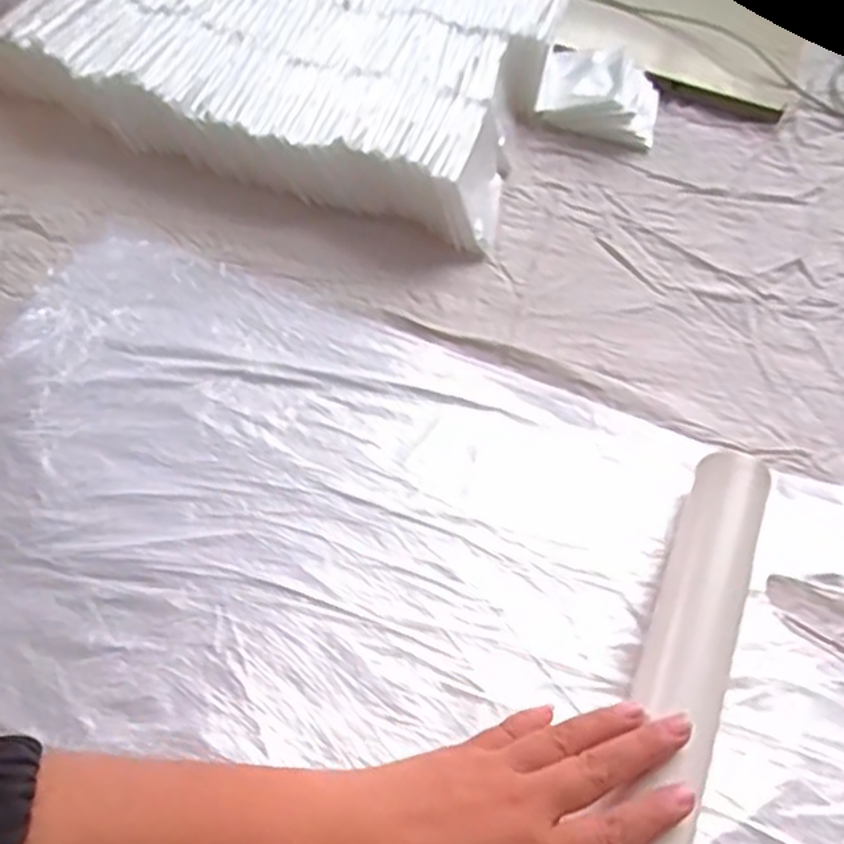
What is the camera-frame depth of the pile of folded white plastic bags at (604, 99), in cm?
65.6
